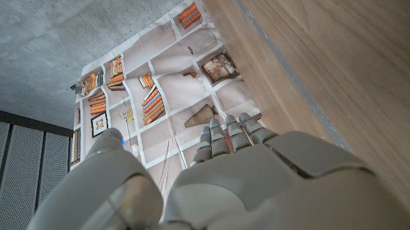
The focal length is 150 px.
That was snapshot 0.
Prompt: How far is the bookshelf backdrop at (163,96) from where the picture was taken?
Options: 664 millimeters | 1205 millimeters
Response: 664 millimeters

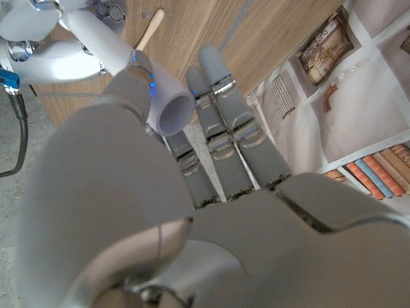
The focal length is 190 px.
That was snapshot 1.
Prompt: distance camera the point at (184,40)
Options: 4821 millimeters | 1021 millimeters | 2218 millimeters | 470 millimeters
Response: 470 millimeters

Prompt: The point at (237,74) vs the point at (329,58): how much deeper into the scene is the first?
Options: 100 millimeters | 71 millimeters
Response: 100 millimeters

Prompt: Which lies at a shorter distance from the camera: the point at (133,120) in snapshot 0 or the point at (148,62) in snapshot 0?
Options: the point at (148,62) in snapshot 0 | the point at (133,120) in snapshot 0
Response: the point at (133,120) in snapshot 0

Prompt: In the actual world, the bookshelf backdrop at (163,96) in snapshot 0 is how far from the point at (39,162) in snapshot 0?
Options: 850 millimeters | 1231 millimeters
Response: 1231 millimeters

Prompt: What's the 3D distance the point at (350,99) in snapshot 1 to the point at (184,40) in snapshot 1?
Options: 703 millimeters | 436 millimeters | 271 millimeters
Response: 436 millimeters

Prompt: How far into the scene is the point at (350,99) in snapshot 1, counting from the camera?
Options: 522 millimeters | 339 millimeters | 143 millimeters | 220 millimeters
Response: 522 millimeters

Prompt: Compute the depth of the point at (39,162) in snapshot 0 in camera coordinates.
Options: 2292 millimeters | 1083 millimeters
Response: 1083 millimeters

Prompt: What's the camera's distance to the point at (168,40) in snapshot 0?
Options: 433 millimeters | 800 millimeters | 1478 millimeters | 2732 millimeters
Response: 800 millimeters

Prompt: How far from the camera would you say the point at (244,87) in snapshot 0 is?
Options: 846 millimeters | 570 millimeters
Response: 570 millimeters

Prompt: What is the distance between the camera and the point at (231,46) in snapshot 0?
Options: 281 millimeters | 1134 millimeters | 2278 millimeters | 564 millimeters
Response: 564 millimeters

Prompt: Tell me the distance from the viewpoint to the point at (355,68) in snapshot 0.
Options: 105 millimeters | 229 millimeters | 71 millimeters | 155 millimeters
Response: 155 millimeters

